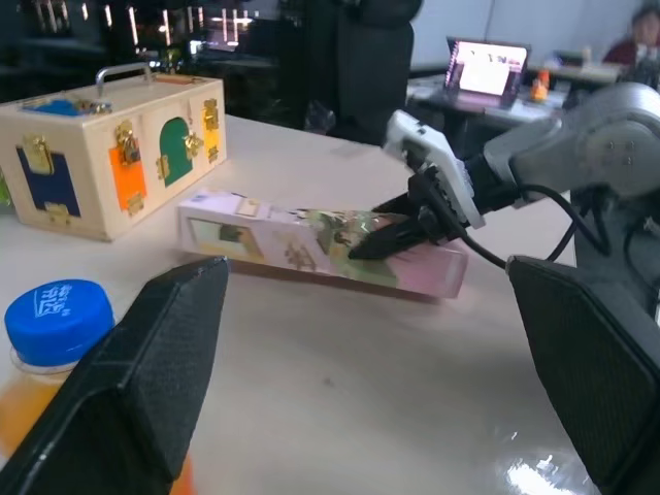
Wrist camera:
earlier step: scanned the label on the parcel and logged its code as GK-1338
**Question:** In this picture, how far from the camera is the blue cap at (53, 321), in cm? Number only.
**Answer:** 11.5

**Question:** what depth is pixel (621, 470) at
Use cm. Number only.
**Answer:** 6.3

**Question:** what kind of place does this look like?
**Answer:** an office or lab

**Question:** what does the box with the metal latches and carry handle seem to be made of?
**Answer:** light wood

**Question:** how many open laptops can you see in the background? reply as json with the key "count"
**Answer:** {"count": 1}

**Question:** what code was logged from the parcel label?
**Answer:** GK-1338

